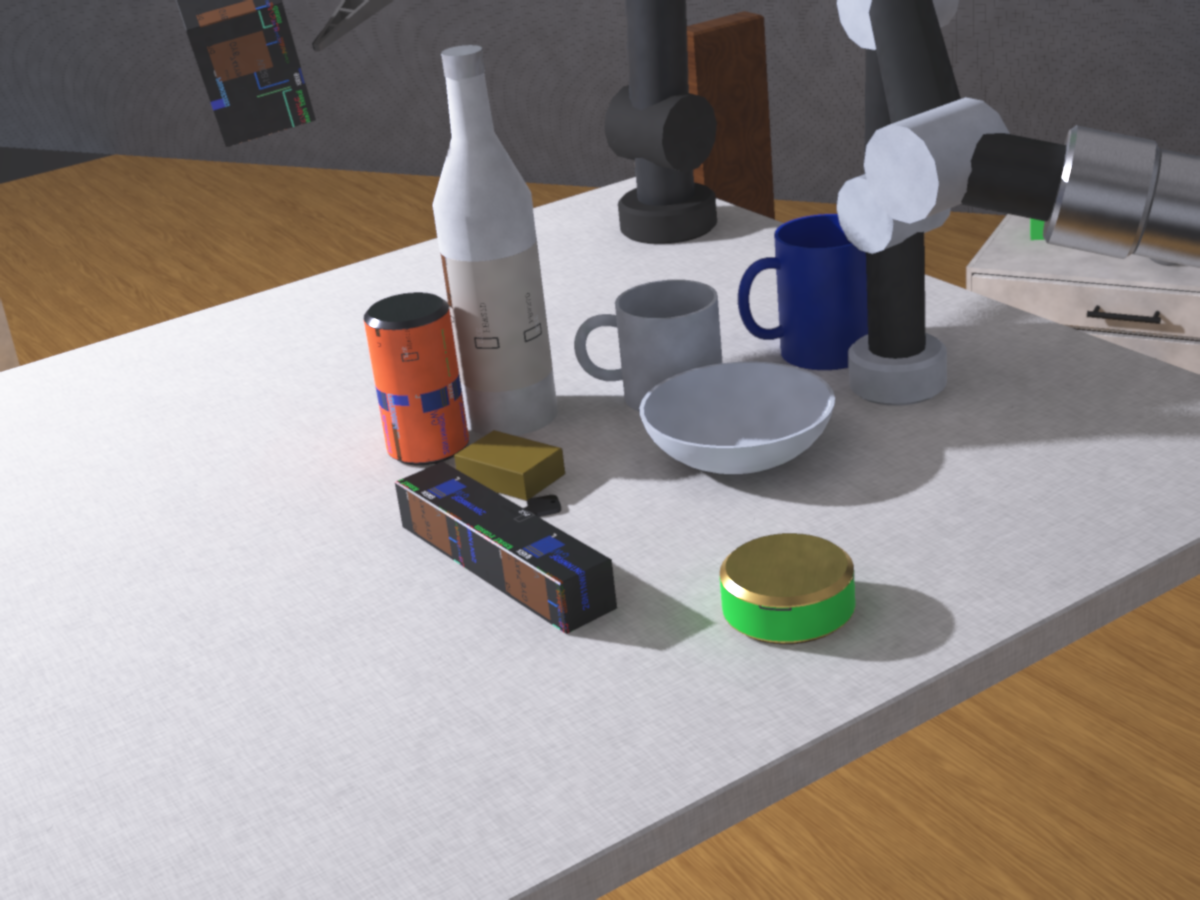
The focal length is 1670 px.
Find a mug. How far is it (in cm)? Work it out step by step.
Pixel: (657, 338)
Opposite edges: (590, 375), (717, 300)
Size in the image = sqrt((717 - 590)^2 + (375 - 300)^2) = 147 px
Physical size: about 12.4 cm
Distance from the camera = focal length * physical size / size in the image = 1670 * 12.4 / 147 = 140.9 cm
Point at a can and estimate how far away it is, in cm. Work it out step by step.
Pixel: (787, 588)
Opposite edges: (721, 592), (854, 584)
Size in the image = sqrt((854 - 721)^2 + (592 - 584)^2) = 133 px
Physical size: about 8.2 cm
Distance from the camera = focal length * physical size / size in the image = 1670 * 8.2 / 133 = 103.0 cm
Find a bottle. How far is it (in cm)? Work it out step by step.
Pixel: (491, 265)
Opposite edges: (460, 46), (515, 435)
Size in the image = sqrt((515 - 460)^2 + (435 - 46)^2) = 393 px
Physical size: about 30.6 cm
Distance from the camera = focal length * physical size / size in the image = 1670 * 30.6 / 393 = 130.0 cm
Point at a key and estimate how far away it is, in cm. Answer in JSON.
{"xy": [544, 505], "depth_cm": 122.1}
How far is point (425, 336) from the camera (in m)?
1.26
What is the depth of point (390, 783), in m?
0.96
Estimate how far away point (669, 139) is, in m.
1.63
